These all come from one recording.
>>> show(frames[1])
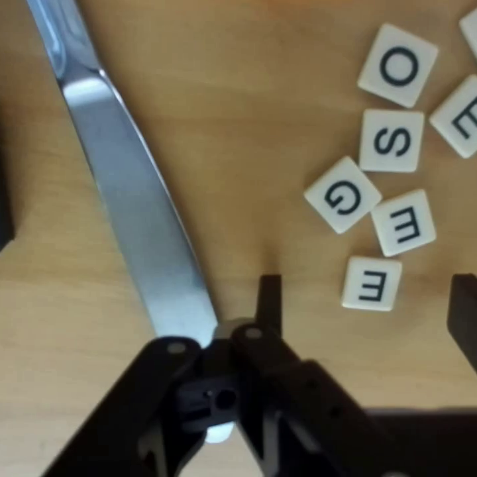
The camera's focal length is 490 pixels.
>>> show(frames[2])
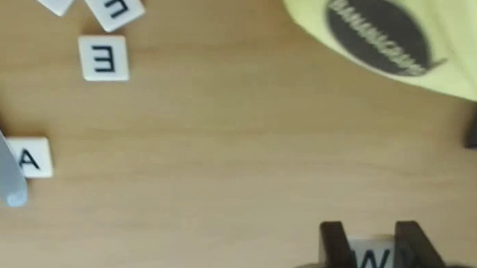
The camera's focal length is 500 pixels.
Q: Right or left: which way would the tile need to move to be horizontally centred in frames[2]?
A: right
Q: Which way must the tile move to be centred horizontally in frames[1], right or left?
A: left
